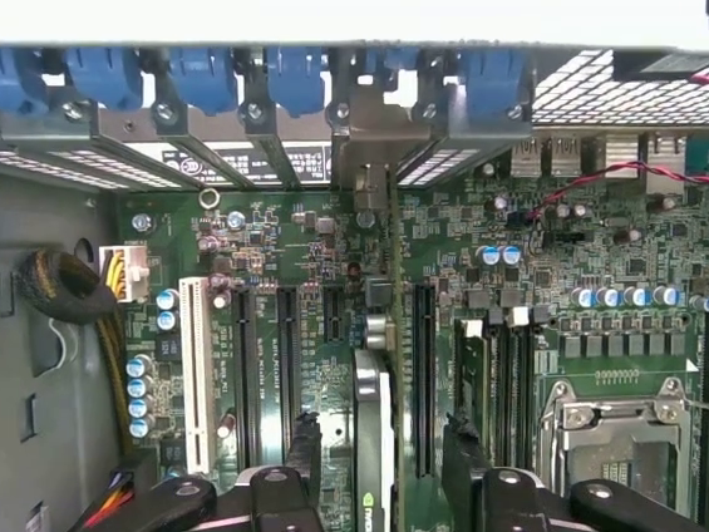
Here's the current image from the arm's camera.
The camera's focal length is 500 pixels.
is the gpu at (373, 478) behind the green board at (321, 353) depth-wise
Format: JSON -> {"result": false}
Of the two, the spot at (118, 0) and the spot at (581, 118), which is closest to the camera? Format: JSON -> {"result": "spot at (118, 0)"}
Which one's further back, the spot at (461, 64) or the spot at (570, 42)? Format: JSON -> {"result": "spot at (461, 64)"}
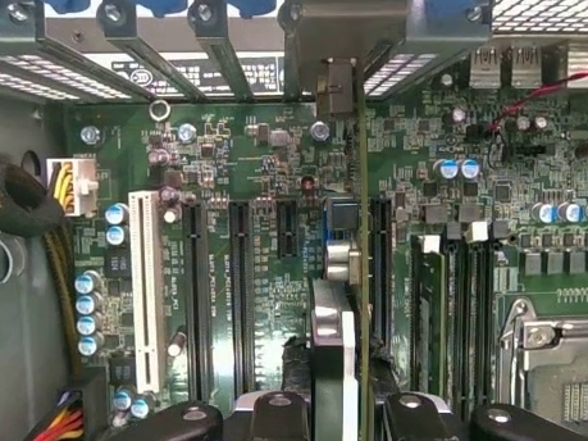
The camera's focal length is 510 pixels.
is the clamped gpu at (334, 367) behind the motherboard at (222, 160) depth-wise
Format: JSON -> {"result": false}
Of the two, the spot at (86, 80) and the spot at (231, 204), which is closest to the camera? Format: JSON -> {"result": "spot at (86, 80)"}
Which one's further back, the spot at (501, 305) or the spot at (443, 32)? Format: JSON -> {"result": "spot at (501, 305)"}
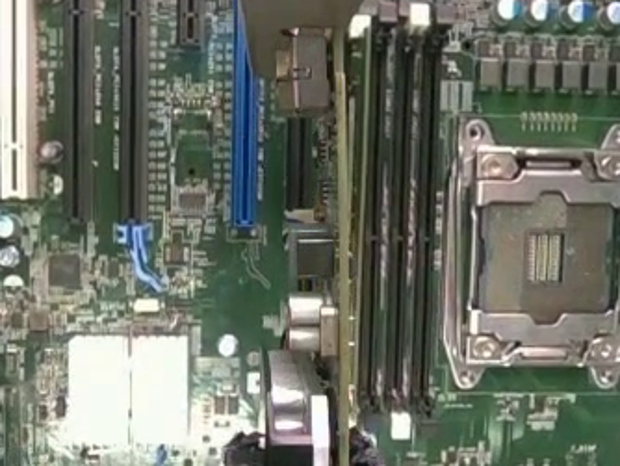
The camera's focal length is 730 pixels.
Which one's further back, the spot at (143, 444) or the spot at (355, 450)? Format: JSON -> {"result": "spot at (143, 444)"}
